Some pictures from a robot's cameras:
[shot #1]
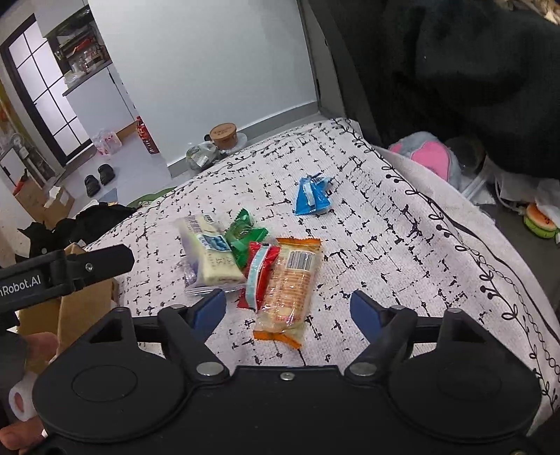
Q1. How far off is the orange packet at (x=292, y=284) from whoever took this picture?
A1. 231 mm

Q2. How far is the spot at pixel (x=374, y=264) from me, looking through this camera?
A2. 240 mm

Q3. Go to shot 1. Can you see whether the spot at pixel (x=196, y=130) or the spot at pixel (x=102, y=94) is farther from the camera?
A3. the spot at pixel (x=102, y=94)

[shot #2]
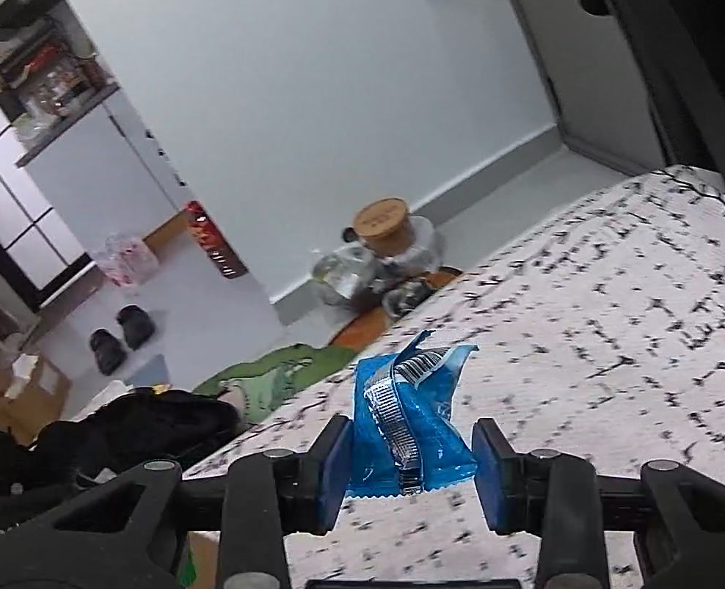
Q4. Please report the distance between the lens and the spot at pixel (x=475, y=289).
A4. 421 mm

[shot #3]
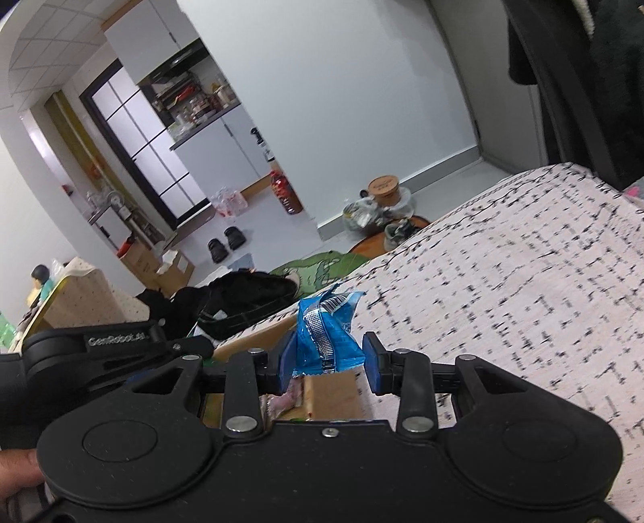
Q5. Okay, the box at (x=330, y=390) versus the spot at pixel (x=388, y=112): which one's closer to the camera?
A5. the box at (x=330, y=390)

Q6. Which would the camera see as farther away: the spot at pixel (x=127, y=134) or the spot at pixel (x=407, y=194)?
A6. the spot at pixel (x=127, y=134)

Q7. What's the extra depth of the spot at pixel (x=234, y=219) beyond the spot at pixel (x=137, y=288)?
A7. 706 mm

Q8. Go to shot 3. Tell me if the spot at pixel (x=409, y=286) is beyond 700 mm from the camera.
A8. no

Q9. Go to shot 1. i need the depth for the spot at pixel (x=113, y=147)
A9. 1866 mm

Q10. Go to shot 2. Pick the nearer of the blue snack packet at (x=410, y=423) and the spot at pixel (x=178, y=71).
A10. the blue snack packet at (x=410, y=423)

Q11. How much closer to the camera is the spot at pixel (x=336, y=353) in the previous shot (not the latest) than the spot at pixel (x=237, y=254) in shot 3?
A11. 551 mm

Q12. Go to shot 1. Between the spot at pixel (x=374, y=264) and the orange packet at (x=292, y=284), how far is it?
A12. 81 mm

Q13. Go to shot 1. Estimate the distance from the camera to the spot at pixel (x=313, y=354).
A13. 212 mm

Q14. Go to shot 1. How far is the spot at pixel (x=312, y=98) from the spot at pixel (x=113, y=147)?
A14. 1764 mm

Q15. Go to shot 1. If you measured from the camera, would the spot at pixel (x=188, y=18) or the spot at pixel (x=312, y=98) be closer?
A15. the spot at pixel (x=188, y=18)

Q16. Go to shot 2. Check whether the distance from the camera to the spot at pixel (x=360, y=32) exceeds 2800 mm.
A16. no

